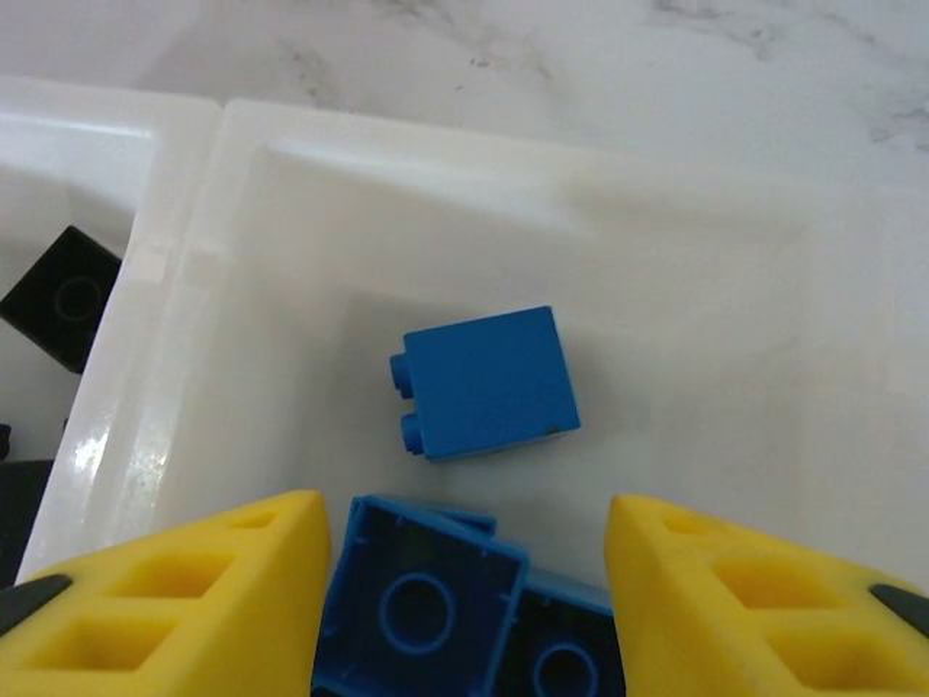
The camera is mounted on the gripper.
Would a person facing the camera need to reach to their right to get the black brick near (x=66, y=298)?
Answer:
Yes.
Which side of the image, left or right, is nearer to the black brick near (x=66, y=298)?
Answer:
Left.
